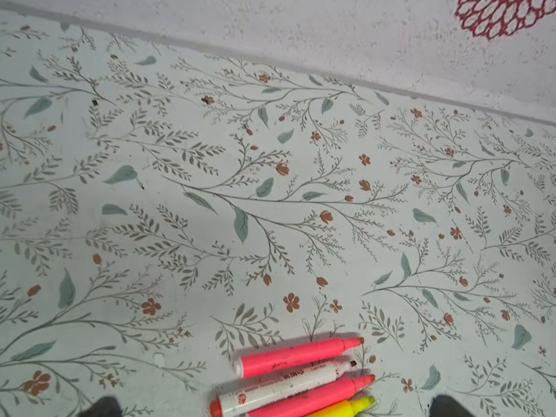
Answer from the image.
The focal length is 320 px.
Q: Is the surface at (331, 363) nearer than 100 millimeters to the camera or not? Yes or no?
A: no
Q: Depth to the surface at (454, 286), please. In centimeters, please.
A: Depth: 35.8 centimeters.
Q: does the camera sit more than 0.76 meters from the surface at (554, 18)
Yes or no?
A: no
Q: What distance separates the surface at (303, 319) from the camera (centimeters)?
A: Depth: 29.9 centimeters.
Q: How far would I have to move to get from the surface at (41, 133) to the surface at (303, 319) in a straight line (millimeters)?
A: I get 316 millimeters.
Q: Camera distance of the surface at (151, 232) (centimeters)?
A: It's about 30.7 centimeters away.
